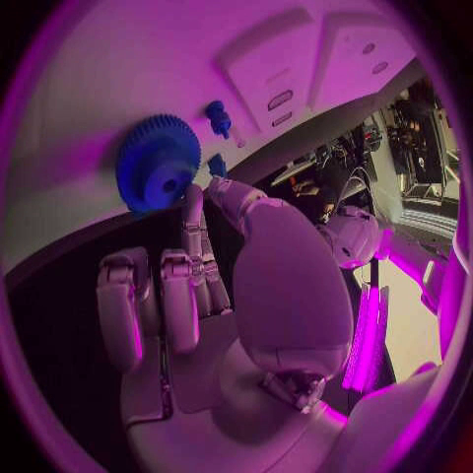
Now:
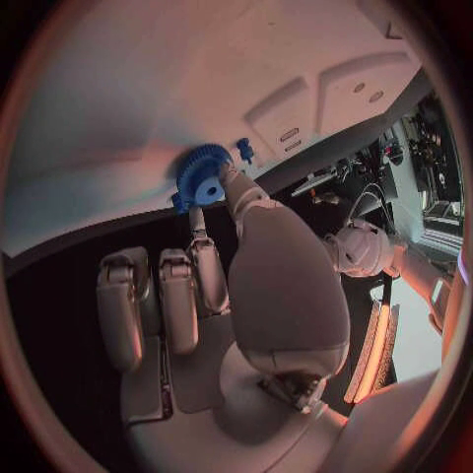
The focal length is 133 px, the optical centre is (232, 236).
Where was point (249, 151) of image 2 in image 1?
[225, 120]
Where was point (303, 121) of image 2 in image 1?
[298, 81]
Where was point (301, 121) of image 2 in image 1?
[296, 80]
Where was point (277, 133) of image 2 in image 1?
[264, 95]
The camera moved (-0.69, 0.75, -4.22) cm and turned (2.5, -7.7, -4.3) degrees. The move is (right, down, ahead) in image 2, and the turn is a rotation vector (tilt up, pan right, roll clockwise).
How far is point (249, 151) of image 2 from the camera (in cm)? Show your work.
In image 1: (225, 120)
Lens distortion: too large to triangulate
Depth by eye ≈ 12.1 cm
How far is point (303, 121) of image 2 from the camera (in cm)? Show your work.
In image 1: (298, 81)
Lens distortion: too large to triangulate
Depth by eye ≈ 10.7 cm
